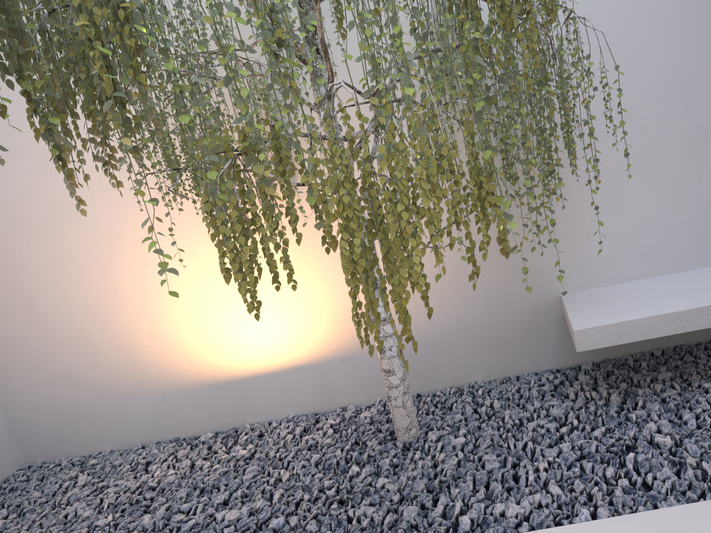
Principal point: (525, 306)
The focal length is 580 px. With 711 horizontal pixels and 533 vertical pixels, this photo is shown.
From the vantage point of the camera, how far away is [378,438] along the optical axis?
2.83 meters

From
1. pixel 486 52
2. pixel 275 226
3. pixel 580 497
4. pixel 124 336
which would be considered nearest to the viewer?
pixel 275 226

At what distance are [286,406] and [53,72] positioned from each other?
195 centimetres

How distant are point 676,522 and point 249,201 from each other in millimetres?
1578

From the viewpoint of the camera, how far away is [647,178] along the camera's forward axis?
3.04 meters

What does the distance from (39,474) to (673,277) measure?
142 inches

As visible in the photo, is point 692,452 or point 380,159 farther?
point 692,452

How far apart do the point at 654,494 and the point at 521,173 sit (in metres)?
1.75

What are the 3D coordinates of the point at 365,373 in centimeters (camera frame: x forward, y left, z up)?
(327, 86, -38)

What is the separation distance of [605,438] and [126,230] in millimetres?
2690

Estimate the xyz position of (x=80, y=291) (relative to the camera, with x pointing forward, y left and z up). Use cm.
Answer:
(314, 236, 8)

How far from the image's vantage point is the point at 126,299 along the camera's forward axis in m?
3.15

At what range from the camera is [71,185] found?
161 centimetres

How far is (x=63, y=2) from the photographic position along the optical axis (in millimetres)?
1900

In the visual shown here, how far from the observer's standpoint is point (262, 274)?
10.3 ft

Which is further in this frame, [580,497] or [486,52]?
[580,497]

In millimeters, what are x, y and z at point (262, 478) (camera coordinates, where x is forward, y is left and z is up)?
(2648, 1151, -783)

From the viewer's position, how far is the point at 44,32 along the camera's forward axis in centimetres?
158

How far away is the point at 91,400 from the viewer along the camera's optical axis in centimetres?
329

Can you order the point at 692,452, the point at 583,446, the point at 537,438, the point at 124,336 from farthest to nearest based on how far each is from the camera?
1. the point at 124,336
2. the point at 537,438
3. the point at 583,446
4. the point at 692,452

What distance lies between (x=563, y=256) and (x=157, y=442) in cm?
251

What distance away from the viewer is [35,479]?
10.4 ft

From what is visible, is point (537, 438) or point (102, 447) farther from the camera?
point (102, 447)
